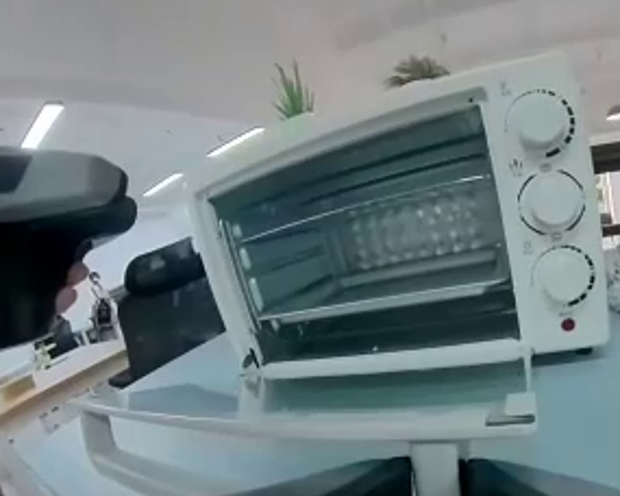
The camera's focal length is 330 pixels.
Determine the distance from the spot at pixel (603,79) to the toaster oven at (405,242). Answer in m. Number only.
6.3
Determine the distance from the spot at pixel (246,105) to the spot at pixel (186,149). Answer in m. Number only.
2.5
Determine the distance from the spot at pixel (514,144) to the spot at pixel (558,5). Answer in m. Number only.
5.1
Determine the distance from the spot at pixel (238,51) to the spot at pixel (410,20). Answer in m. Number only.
2.2
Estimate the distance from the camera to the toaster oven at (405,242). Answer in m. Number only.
0.5
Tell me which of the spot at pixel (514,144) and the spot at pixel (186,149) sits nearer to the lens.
spot at pixel (514,144)
